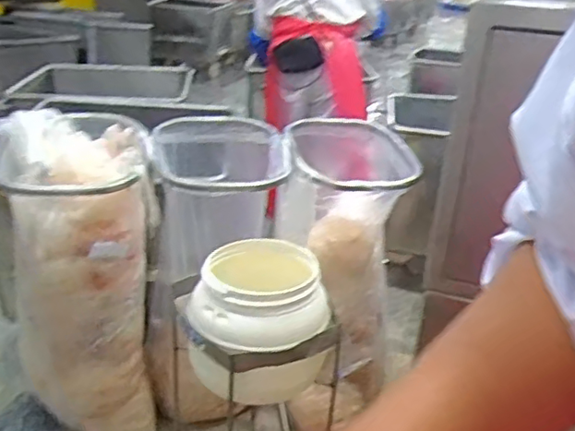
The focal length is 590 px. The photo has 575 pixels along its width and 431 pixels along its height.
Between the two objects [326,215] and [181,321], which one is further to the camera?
[326,215]

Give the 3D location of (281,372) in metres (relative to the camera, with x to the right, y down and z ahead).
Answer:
(-0.012, 0.282, 1.057)

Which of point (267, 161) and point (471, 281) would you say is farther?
point (267, 161)

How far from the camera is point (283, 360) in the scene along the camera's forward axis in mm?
1041

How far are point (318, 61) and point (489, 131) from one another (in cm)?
151.8

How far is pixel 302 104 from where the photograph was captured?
7.894 feet

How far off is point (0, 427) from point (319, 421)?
0.868m

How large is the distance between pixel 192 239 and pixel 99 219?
0.377 m

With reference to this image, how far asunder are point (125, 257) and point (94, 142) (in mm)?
286

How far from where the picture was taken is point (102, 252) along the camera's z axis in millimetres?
1259

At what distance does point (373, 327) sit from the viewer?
157.1cm

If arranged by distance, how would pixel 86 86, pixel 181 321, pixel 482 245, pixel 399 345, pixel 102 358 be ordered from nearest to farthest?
pixel 482 245 → pixel 181 321 → pixel 102 358 → pixel 399 345 → pixel 86 86

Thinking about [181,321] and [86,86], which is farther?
[86,86]

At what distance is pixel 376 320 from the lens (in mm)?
1583

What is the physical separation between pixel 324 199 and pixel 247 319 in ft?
1.489

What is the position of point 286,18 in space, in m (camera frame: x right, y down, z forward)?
(-0.003, -0.766, 2.311)

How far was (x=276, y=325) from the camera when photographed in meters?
1.027

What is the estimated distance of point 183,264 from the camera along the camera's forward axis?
1614 millimetres

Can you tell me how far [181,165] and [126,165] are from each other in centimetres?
17.6

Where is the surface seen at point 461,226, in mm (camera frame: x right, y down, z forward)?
(258, 16, 866)

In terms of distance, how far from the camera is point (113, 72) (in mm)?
2515

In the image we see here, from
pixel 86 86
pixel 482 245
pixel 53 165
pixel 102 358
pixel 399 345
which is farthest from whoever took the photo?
pixel 86 86

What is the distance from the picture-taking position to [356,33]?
2.382m
